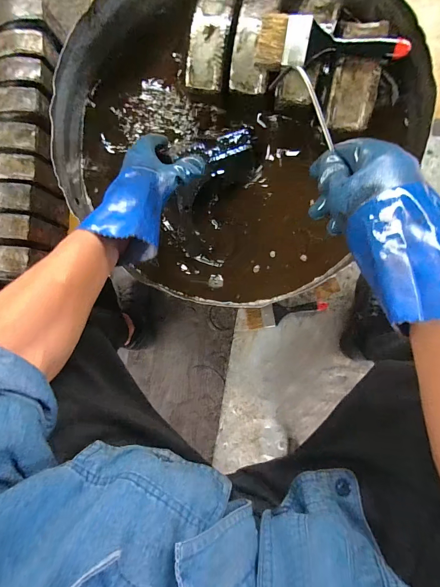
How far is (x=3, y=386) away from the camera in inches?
10.22

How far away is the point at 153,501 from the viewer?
0.236 meters

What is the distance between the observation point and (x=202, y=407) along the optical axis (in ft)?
2.848

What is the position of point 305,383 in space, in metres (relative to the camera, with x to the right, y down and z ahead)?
(0.225, 0.237, 0.827)

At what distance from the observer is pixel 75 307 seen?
347 millimetres

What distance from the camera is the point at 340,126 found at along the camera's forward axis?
475mm

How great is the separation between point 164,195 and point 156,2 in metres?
0.442

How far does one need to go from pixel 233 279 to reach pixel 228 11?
16.36 inches

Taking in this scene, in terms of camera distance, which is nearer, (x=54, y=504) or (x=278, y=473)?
(x=54, y=504)

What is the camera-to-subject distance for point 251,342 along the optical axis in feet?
2.762

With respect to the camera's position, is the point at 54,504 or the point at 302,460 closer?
the point at 54,504

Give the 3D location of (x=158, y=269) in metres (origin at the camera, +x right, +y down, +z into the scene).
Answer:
(-0.111, -0.044, 0.564)

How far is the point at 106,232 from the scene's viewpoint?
365 millimetres

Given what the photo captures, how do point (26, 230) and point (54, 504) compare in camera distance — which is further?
point (26, 230)

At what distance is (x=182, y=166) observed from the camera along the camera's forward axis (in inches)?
17.70

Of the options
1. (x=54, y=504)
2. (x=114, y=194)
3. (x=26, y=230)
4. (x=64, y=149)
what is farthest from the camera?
(x=26, y=230)

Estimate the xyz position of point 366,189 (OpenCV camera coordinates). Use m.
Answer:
(0.122, -0.086, 0.261)

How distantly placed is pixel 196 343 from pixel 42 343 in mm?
575

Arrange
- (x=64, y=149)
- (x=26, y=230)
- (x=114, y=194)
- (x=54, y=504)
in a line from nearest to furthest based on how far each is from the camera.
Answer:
(x=54, y=504) → (x=114, y=194) → (x=64, y=149) → (x=26, y=230)

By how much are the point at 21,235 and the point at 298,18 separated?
2.426 ft

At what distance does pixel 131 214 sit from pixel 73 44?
0.365 m

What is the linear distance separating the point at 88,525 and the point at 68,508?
26 millimetres

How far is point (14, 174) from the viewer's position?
2.560ft
